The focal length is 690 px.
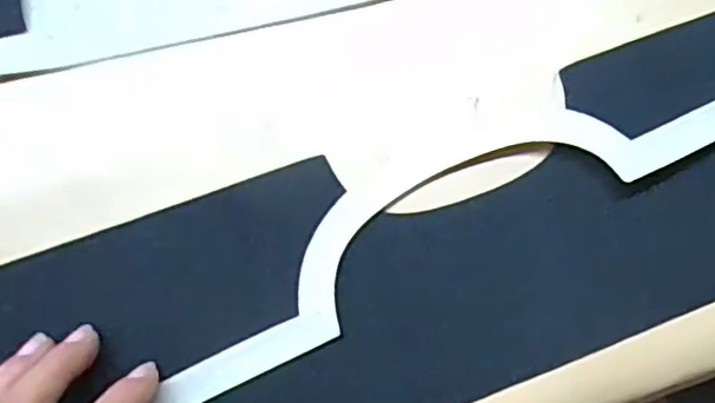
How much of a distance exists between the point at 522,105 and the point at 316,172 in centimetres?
9.2

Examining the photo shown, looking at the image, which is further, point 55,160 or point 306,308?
point 55,160

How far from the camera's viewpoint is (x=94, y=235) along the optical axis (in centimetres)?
29.6

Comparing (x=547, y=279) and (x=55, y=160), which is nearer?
(x=547, y=279)

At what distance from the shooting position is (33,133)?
307 millimetres

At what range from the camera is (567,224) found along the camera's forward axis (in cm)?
27.7

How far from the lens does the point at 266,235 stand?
11.35 inches

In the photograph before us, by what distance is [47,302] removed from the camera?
288mm

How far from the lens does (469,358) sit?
0.883 feet

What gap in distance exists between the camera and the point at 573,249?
0.275m

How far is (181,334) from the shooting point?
0.918ft

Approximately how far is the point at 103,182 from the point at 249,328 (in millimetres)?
88

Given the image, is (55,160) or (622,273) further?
(55,160)

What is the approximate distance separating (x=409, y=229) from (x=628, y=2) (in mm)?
139

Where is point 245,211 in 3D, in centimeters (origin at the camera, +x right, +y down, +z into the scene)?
(-4.5, 0.5, 29.4)

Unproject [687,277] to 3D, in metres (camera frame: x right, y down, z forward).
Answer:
(0.134, 0.030, 0.262)

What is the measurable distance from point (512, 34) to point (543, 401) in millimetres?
160

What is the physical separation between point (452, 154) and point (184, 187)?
0.112m

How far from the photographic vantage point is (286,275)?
28.1 centimetres

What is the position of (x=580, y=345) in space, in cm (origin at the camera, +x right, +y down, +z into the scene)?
(9.0, 5.9, 26.7)

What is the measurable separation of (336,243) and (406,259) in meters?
0.029
